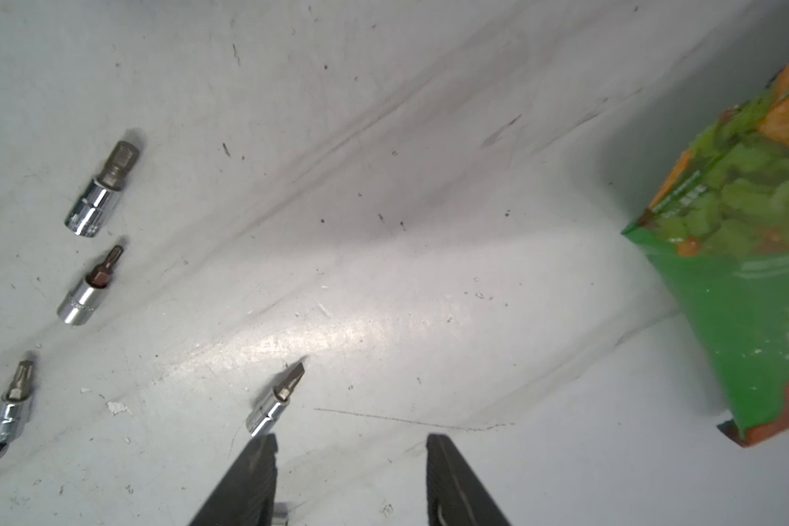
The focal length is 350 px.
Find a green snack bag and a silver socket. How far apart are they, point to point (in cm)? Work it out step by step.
Green snack bag: at (745, 233), depth: about 11.6 cm
Silver socket: at (82, 300), depth: about 14.1 cm
Difference in the image plane: about 24.3 cm
Depth difference = 14.1 - 11.6 = 2.5 cm
Straight-line distance = sqrt(difference in the image plane^2 + depth difference^2) = sqrt(24.3^2 + 2.5^2) = 24.4 cm
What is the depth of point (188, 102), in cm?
13.0
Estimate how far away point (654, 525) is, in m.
0.191
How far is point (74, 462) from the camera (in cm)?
17.4
